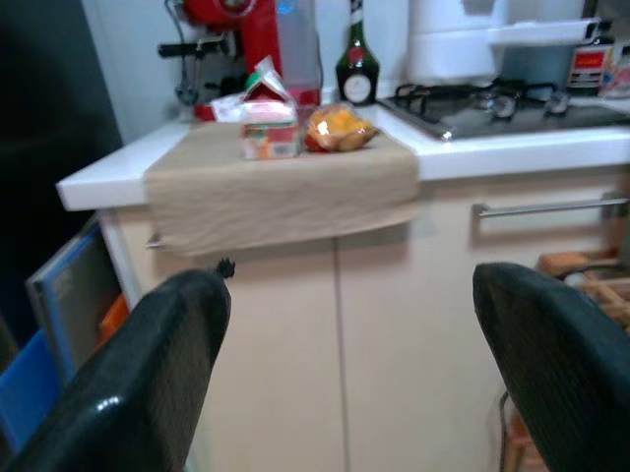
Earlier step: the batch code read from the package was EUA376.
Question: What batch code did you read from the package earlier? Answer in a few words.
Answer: EUA376

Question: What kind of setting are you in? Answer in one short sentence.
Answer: I am in a kitchen, facing a white worktop with cabinets below it.

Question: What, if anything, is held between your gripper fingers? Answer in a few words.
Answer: Nothing, the gripper is empty.

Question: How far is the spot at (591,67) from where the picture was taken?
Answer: Estimated at 31.2 in.

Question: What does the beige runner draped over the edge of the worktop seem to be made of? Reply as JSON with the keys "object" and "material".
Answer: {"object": "beige runner", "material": "fabric"}

